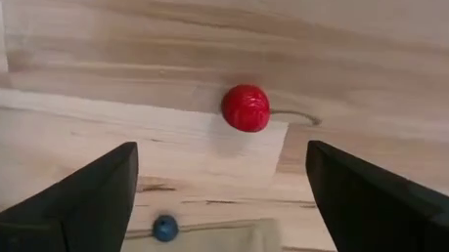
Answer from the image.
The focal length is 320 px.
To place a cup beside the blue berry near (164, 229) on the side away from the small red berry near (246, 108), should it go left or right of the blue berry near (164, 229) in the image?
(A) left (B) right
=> A
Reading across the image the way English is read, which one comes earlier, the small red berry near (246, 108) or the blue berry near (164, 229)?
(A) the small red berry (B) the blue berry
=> B
